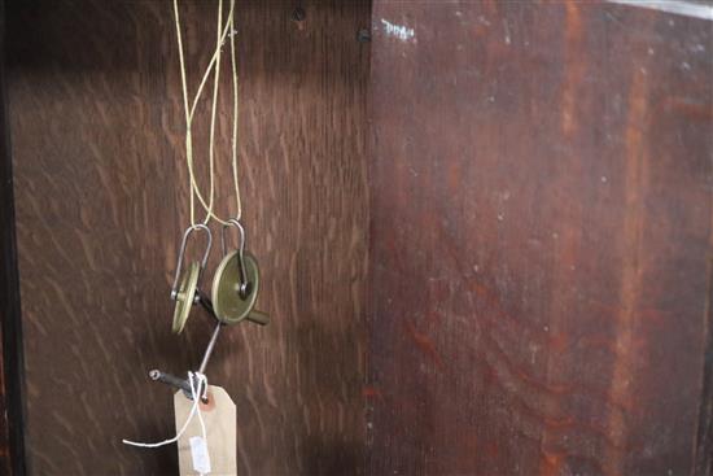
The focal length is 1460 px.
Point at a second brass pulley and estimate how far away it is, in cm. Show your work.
Position in the image: (231, 289)
Endpoints: (235, 250), (237, 322)
Apparent size = sqrt((237 - 235)^2 + (322 - 250)^2) = 72 px
Actual size: about 4.8 cm
Depth = focal length * actual size / apparent size = 1460 * 4.8 / 72 = 97.3 cm
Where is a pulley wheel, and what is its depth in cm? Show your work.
Position in the image: (186, 296)
Endpoints: (175, 332), (195, 262)
Apparent size = sqrt((195 - 175)^2 + (332 - 262)^2) = 73 px
Actual size: about 4.8 cm
Depth = focal length * actual size / apparent size = 1460 * 4.8 / 73 = 96.0 cm
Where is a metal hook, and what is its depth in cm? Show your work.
Position in the image: (240, 254)
Endpoints: (230, 219), (245, 296)
Apparent size = sqrt((245 - 230)^2 + (296 - 219)^2) = 78 px
Actual size: about 5.3 cm
Depth = focal length * actual size / apparent size = 1460 * 5.3 / 78 = 99.2 cm
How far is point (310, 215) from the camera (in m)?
1.175
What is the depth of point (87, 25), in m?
1.152
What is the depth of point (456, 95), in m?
0.814
